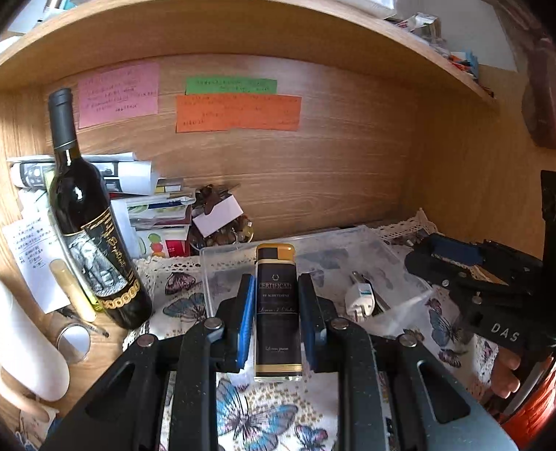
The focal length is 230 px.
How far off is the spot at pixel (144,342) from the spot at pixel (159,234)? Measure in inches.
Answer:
9.1 inches
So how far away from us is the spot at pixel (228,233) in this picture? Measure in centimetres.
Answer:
34.8 centimetres
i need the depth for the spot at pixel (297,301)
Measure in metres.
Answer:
0.114 metres
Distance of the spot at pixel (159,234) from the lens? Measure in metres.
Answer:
0.265 metres
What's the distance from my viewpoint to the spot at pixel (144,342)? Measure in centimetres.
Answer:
6.1 centimetres
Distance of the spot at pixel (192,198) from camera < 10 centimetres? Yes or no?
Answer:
No
